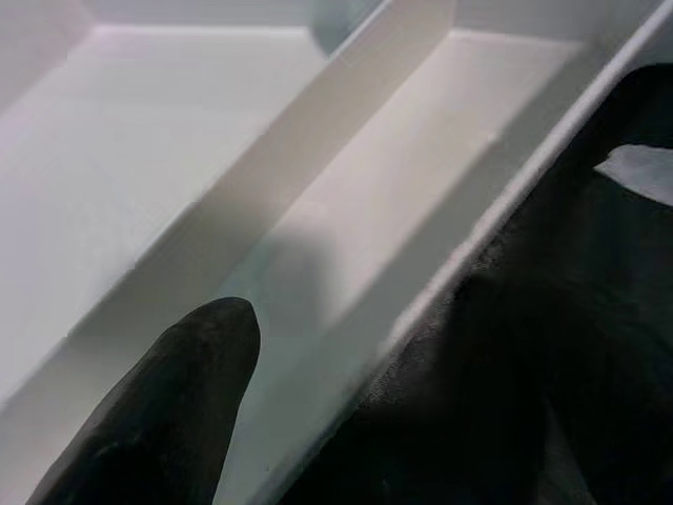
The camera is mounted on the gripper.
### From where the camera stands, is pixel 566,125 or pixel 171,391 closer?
Pixel 171,391, it seems.

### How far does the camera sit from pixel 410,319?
I'd estimate 8.9 cm.

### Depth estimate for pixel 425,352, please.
Somewhere near 10.5 cm.

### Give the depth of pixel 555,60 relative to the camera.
Maybe 14.8 cm.

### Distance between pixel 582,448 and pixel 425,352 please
Estimated: 3.9 cm.

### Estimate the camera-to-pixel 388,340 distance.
8.8 cm.

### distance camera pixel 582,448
It's about 7.3 cm away.

